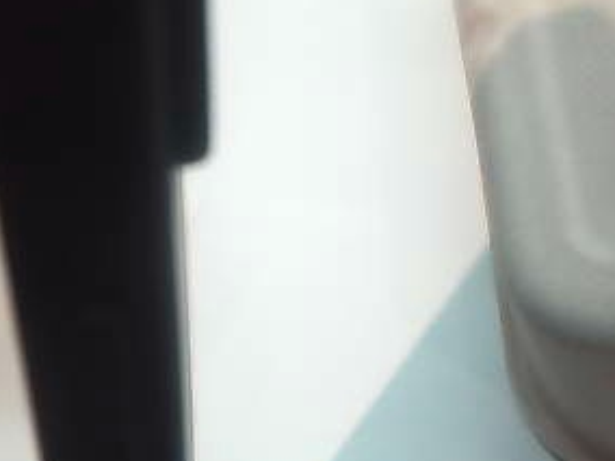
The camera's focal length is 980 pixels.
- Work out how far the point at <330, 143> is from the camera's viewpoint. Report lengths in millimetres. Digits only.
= 293
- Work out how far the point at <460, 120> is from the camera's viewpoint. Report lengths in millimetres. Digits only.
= 270
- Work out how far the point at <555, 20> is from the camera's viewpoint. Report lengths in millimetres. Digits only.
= 202
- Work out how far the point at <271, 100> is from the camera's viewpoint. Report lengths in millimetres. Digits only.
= 315
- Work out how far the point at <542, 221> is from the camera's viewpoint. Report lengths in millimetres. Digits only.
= 187
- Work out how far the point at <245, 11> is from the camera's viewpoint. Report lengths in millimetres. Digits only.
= 340
